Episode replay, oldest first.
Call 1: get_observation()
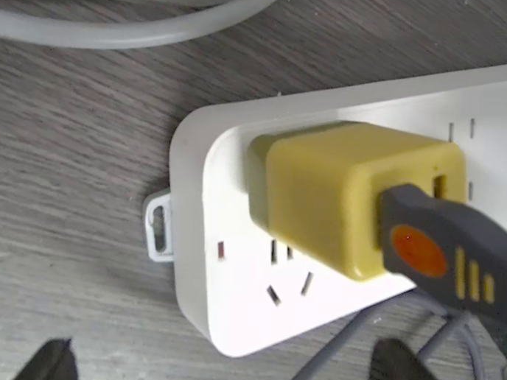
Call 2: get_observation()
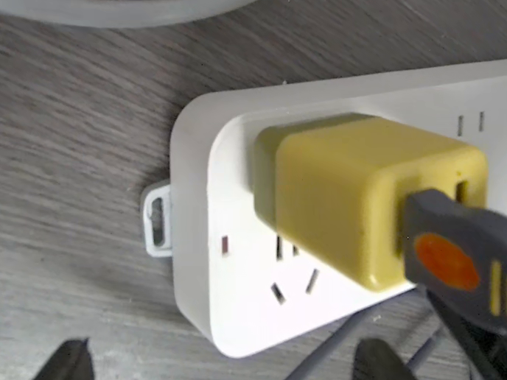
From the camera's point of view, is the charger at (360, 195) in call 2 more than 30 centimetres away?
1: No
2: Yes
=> 1
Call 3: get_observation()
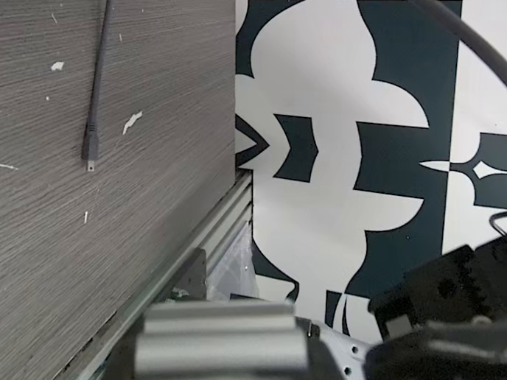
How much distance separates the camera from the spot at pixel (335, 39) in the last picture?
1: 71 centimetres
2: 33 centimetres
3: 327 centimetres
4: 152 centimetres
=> 1
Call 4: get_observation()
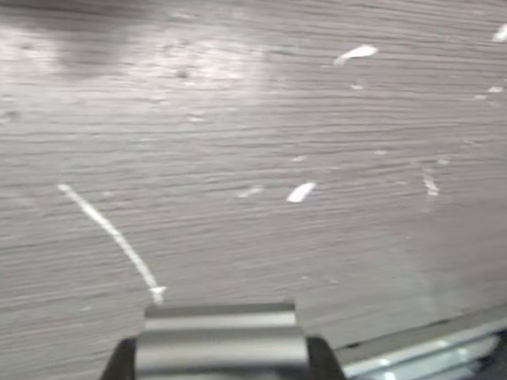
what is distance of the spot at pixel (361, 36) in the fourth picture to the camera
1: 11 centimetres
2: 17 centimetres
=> 2
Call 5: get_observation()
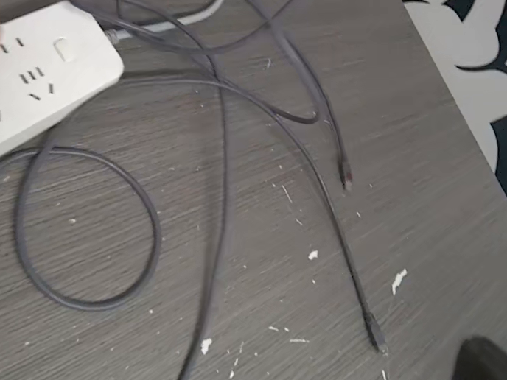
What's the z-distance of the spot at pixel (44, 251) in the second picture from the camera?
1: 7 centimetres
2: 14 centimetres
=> 2
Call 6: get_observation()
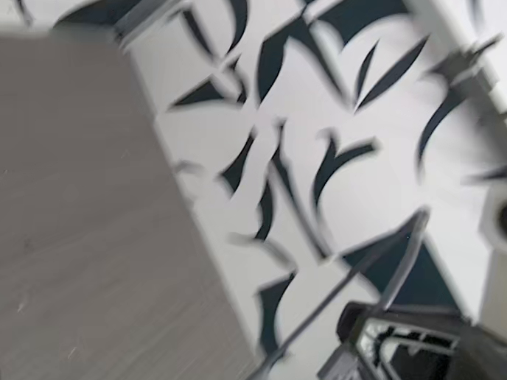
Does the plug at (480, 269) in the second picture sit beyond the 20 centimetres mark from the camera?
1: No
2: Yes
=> 1
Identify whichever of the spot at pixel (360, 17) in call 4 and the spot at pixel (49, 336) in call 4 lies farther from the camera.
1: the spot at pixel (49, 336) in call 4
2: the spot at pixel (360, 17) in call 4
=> 1
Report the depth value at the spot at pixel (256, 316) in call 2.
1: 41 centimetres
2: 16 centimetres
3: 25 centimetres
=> 2
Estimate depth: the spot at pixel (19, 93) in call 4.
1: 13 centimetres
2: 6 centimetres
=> 1
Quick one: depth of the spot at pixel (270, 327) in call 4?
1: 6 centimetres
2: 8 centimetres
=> 2
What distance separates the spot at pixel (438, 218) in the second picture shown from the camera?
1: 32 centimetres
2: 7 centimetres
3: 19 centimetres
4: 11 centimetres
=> 4
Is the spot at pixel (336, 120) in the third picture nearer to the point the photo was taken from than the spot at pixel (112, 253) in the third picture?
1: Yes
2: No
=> 2
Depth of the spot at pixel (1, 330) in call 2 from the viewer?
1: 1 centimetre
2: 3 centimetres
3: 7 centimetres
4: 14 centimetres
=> 4
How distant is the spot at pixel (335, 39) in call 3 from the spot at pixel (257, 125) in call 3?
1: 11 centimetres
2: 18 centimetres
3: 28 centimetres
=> 2
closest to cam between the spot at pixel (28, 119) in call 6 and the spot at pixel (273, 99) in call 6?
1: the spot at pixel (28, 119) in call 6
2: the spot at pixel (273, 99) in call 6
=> 1
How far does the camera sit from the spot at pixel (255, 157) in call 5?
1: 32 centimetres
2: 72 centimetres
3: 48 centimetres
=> 3
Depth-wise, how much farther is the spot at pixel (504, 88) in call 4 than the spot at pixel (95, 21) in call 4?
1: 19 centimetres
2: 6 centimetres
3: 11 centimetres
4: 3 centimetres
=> 3
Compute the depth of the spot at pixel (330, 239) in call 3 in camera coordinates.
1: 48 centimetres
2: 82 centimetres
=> 2
